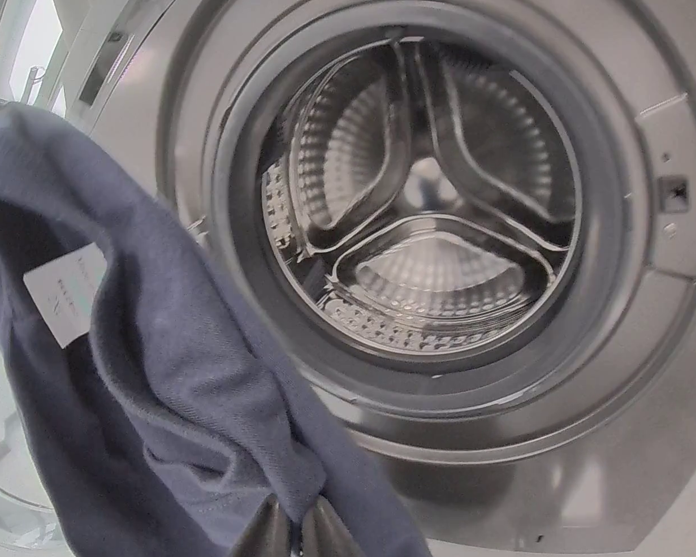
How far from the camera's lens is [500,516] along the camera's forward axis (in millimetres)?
269

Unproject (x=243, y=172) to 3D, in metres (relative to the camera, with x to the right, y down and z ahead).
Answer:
(-0.090, -0.098, 0.253)

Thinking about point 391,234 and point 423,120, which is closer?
point 423,120

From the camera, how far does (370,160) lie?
47.7 cm

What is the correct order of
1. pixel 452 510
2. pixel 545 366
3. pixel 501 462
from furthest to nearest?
pixel 452 510, pixel 501 462, pixel 545 366

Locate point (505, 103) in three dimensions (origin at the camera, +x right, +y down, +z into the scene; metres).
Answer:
(0.227, -0.251, 0.381)

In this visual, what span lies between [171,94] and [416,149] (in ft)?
1.084

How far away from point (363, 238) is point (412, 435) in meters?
0.346

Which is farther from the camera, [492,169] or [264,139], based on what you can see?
[492,169]

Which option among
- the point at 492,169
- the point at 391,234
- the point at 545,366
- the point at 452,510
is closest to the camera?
the point at 545,366

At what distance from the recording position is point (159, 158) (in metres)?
0.247

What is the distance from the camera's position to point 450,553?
32.1 cm

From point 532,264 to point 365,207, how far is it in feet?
0.931

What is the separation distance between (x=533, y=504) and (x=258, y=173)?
1.489ft

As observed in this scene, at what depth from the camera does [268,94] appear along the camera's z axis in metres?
0.199

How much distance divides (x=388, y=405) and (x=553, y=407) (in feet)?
0.487

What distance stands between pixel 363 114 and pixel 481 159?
191 millimetres

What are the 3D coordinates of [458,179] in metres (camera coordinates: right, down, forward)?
(0.162, -0.146, 0.427)

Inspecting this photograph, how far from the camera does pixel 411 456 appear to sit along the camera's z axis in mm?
283

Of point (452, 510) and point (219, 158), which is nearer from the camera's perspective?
point (219, 158)

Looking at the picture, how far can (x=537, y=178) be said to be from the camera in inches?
15.83

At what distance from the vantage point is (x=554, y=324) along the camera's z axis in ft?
0.724

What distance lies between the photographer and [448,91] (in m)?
0.391
